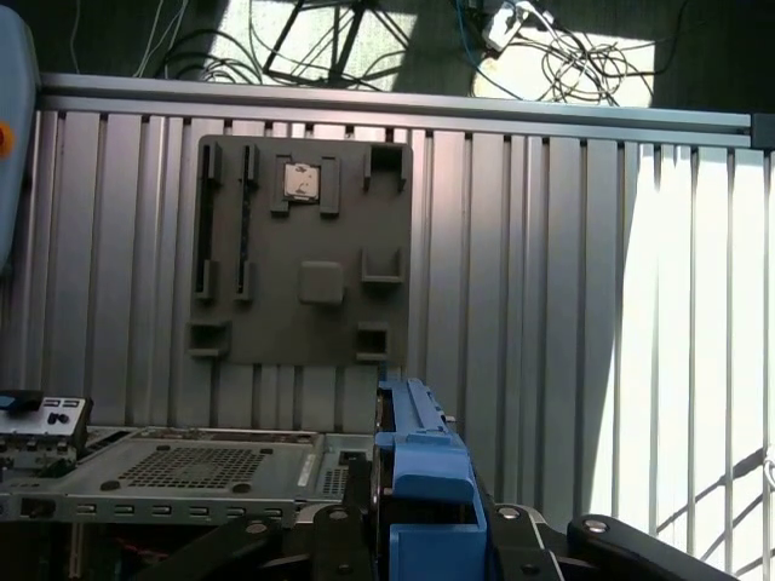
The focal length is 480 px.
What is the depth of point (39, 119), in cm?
45.7
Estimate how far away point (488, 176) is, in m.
0.482
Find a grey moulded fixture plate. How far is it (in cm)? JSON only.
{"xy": [303, 268], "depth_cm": 32.2}
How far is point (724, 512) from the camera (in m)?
0.484
